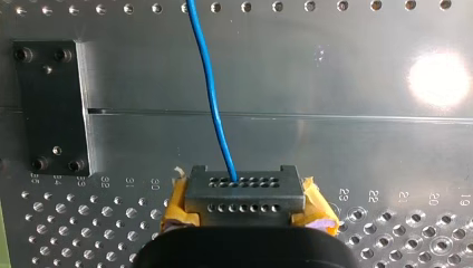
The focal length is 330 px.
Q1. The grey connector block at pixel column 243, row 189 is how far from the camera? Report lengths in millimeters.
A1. 119 mm

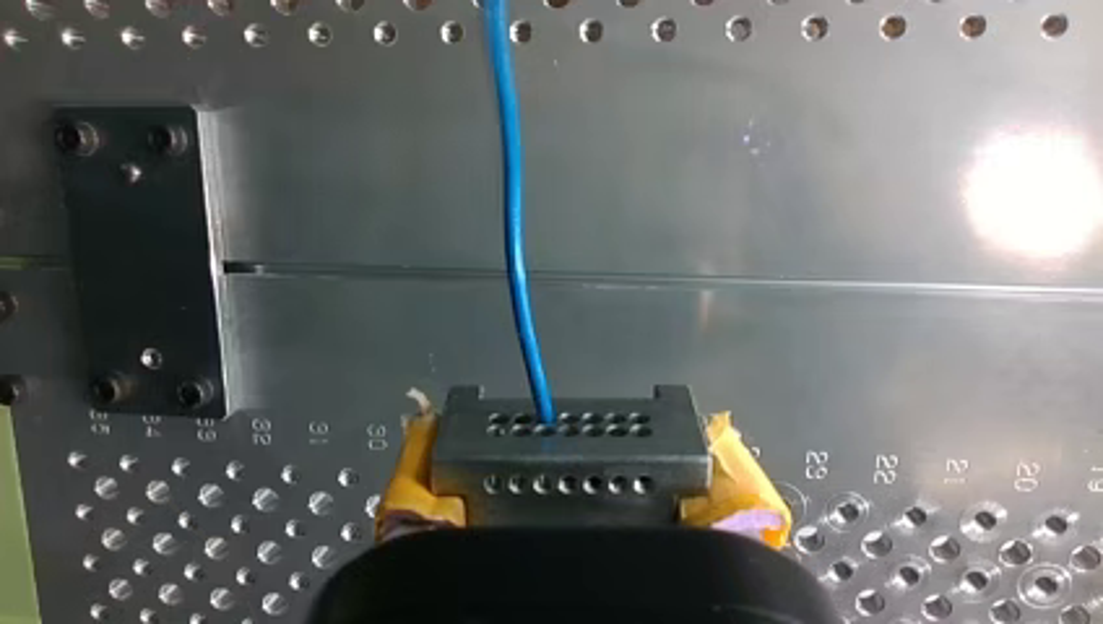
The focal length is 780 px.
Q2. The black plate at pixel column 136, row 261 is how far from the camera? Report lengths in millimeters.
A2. 251 mm

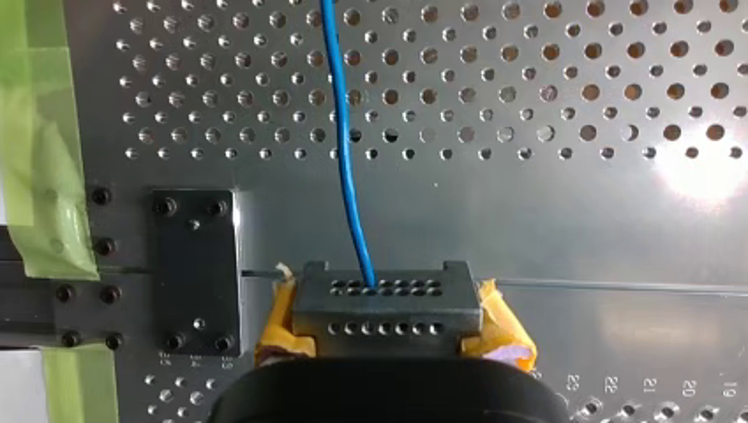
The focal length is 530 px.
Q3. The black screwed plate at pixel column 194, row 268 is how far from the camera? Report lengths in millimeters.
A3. 309 mm

